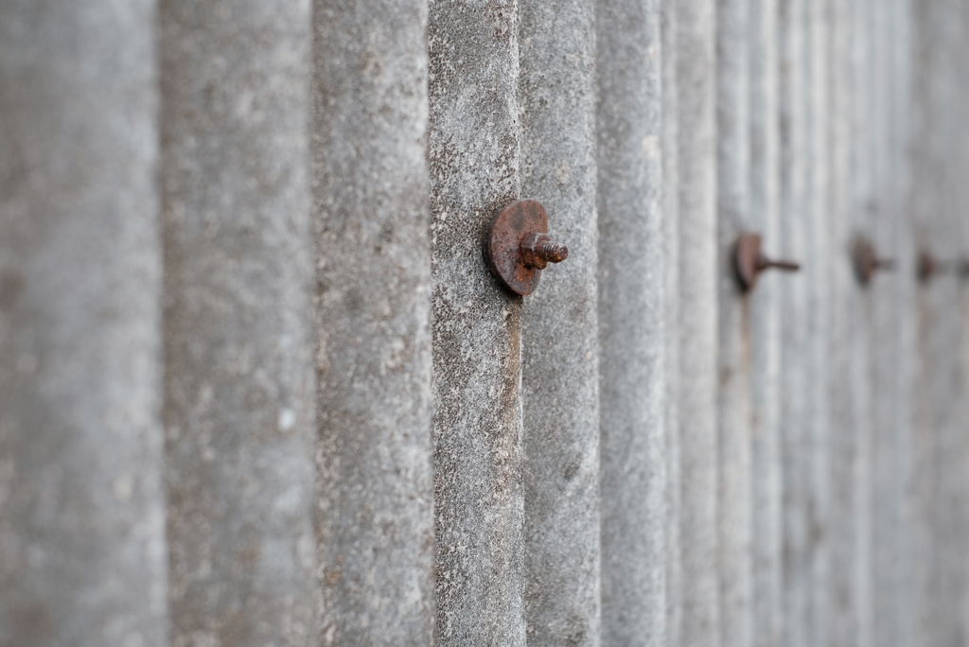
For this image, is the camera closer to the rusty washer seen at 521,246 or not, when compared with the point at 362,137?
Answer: nope
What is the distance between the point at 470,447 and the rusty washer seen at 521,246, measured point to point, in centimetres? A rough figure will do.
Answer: 7 cm
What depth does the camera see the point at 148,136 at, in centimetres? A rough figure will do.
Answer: 24 cm
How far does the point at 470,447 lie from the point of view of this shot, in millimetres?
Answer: 345 mm
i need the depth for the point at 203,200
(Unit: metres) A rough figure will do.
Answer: 0.26 m
